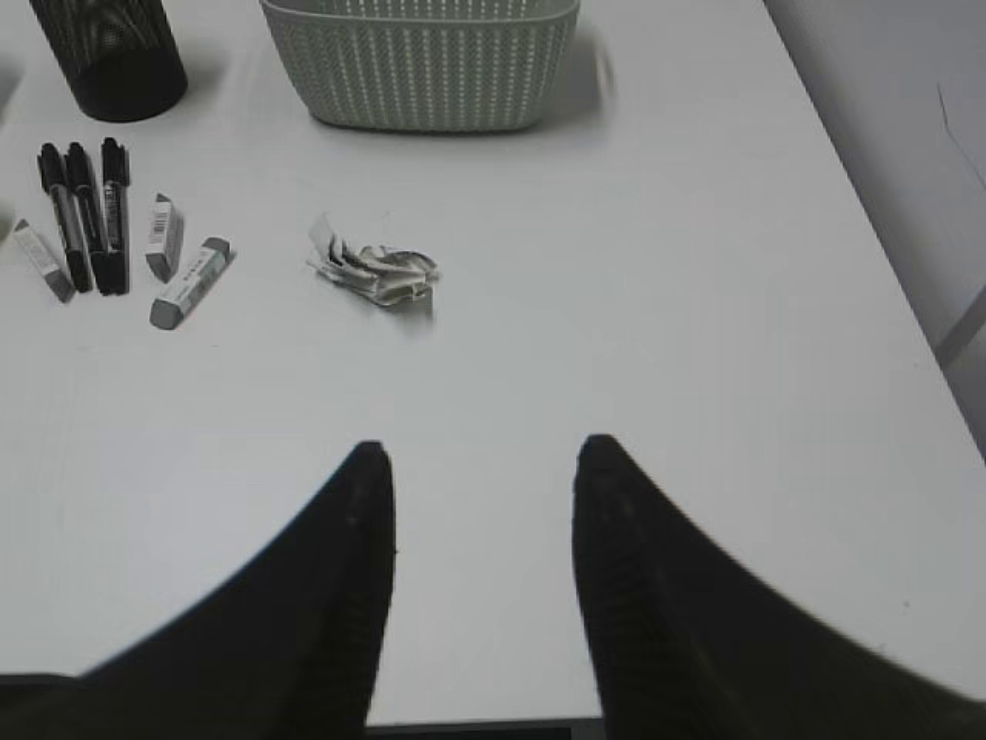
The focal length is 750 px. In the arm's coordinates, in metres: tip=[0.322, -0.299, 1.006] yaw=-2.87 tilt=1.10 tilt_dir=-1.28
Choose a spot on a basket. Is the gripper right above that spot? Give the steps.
Basket: at (392, 65)
Going straight down, the gripper lands: below the picture
Gap right in the picture ≈ -0.058 m
Gap up in the picture ≈ 0.374 m
Picture right, in the arm's axes = (cos(yaw), sin(yaw)) = (cos(-2.87), sin(-2.87)) = (-0.963, -0.268)
Picture up, in the arm's axes = (-sin(yaw), cos(yaw)) = (0.268, -0.963)
Move = gap right · picture right + gap up · picture up = -0.058 · (-0.963, -0.268) + 0.374 · (0.268, -0.963) = (0.156, -0.345) m
New position = tip + move = (0.322, -0.299) + (0.156, -0.345) = (0.478, -0.644) m
Distance to move = √(0.156² + (-0.345)²) = 0.379 m
Lined up (within 0.02 m)? 0.379 ≥ 0.02, so no
